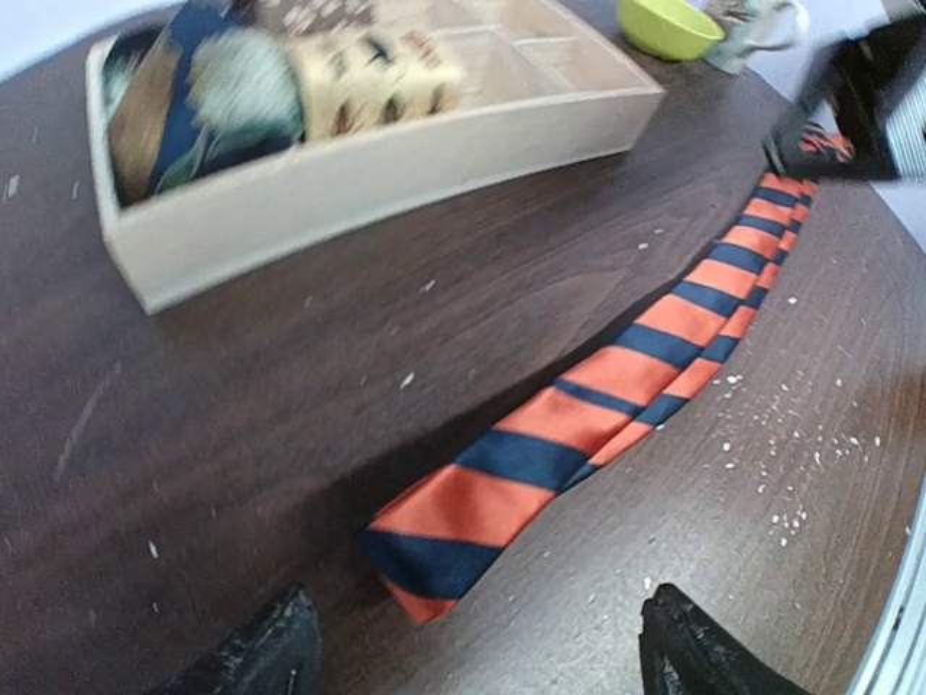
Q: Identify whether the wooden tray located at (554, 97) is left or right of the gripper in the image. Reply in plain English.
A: The side of the gripper that the wooden tray is on is the right.
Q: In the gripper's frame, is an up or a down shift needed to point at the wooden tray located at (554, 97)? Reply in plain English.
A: In the gripper's frame, the vertical direction toward the wooden tray located at (554, 97) is up.
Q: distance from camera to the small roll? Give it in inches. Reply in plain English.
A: By my estimate, the small roll is 6.4 inches from the camera.
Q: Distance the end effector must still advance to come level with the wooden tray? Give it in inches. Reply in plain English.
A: To be level with the wooden tray, the gripper must still advance 7.7 inches.
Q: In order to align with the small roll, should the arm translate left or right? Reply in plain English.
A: Aligning the TCP with the small roll requires a shift to the left.
